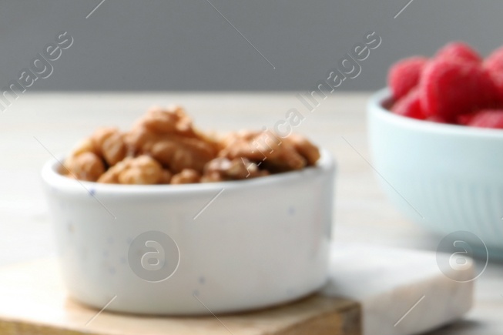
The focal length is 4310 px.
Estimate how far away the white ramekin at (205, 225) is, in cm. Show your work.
Endpoints: (55, 241), (332, 232)
True size ≈ 7.0 cm
Apparent size = √((332 − 55)² + (241 − 232)²) = 277 px
Distance = focal length × true size ÷ apparent size = 4310 × 7.0 ÷ 277 = 108.9 cm
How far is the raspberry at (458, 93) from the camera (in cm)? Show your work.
Endpoints: (420, 90), (496, 90)
True size ≈ 2.2 cm
Apparent size = 496 − 420 = 76 px
Distance = focal length × true size ÷ apparent size = 4310 × 2.2 ÷ 76 = 124.8 cm
